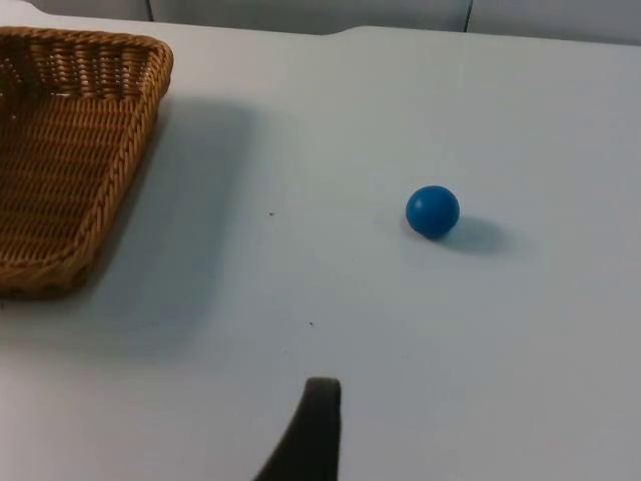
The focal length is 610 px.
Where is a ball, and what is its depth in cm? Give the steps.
Pixel: (434, 211)
Edges: (413, 230), (452, 192)
Apparent size = √((452 - 413)² + (230 - 192)²) = 54 px
Physical size ≈ 4.4 cm
Depth = focal length × physical size / apparent size = 610 × 4.4 / 54 = 49.7 cm
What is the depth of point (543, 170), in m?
0.573
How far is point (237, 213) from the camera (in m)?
0.531
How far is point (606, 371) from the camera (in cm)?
43.4
